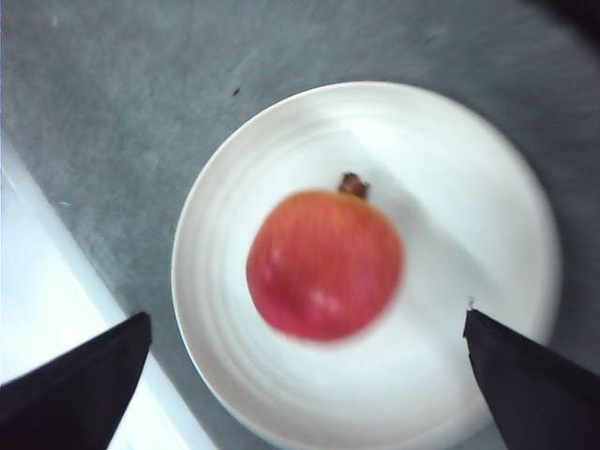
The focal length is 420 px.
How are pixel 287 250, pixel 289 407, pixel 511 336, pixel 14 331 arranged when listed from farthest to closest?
pixel 14 331 → pixel 289 407 → pixel 287 250 → pixel 511 336

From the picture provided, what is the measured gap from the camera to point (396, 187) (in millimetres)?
242

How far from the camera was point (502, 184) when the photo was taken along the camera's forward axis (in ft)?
0.708

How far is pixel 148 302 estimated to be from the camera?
0.282 metres

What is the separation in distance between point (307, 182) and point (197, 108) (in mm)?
94

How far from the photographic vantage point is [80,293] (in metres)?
0.296

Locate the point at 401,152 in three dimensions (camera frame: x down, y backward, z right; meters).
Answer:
(-0.040, -0.240, 0.053)

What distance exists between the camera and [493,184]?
0.718 feet

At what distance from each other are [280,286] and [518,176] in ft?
0.422

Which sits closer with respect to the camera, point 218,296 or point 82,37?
point 218,296

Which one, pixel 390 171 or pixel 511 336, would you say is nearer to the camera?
pixel 511 336

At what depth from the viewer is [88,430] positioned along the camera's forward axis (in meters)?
0.086

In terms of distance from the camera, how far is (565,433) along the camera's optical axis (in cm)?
7.6

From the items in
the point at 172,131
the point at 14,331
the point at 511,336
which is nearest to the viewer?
the point at 511,336

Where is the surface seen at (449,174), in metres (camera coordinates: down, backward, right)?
(-0.027, -0.231, 0.077)

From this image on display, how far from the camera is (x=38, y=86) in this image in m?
0.322

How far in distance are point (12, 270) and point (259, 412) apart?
0.218m

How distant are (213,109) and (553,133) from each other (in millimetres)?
202

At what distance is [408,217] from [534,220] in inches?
2.46

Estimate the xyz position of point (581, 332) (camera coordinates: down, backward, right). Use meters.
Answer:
(0.055, -0.216, 0.139)

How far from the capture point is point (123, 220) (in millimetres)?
292

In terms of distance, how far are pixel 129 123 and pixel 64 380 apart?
0.814 ft

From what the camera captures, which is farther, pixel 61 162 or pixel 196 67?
pixel 61 162
